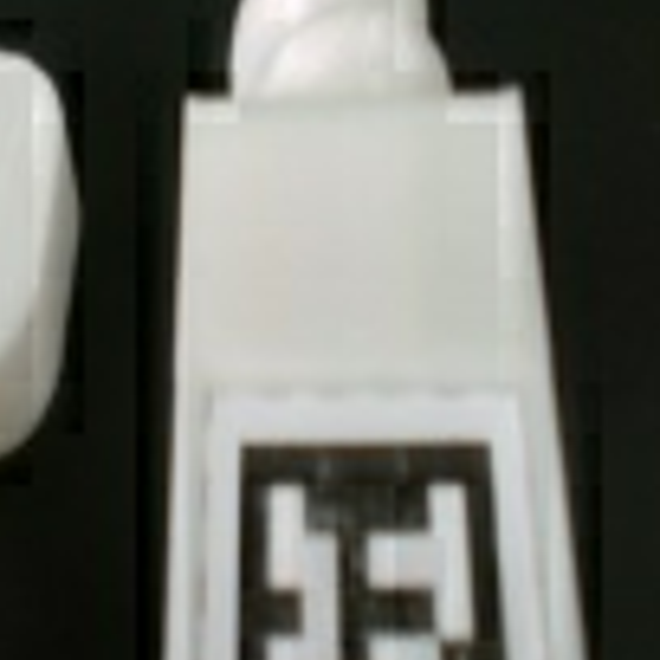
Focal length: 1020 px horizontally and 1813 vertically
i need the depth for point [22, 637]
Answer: Approx. 14.6 centimeters.
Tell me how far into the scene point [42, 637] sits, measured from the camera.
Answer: Approx. 14.6 centimeters.
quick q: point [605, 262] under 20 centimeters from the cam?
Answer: Yes.
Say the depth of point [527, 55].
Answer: Approx. 18.7 centimeters.
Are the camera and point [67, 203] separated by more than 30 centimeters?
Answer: No.
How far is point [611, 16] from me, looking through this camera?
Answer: Approx. 18.9 centimeters.
